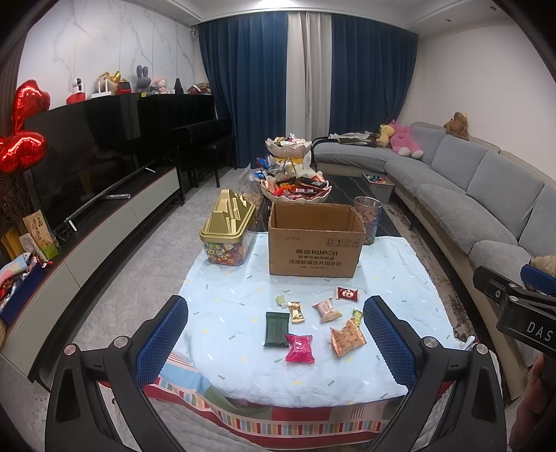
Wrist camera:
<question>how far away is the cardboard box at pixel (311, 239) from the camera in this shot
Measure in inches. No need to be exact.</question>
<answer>19</answer>
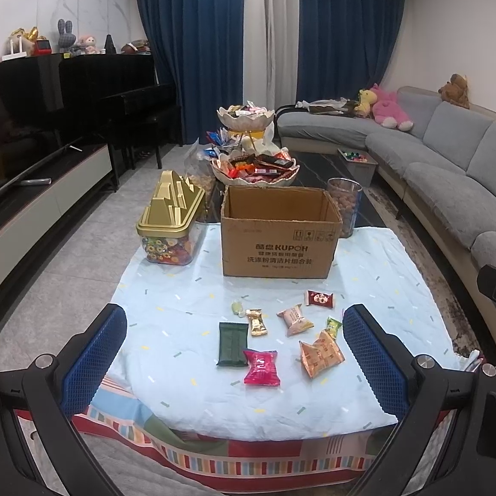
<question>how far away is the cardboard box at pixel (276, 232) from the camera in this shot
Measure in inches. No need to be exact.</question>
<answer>19</answer>
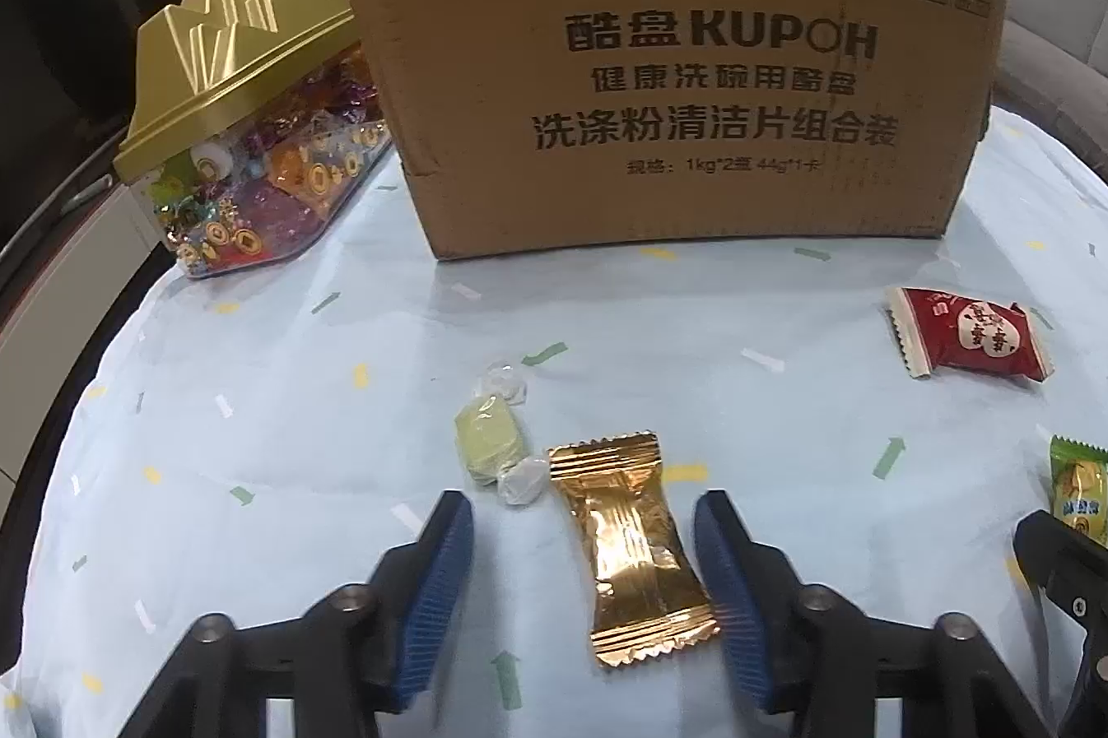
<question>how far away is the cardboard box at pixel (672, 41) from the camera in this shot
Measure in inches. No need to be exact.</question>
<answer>5</answer>
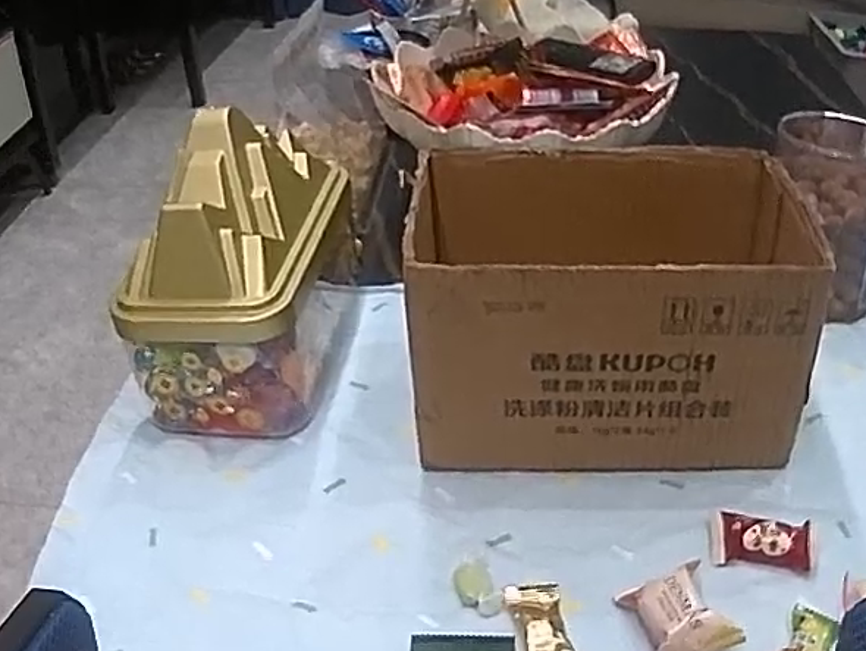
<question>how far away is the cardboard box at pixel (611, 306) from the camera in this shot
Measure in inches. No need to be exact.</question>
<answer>19</answer>
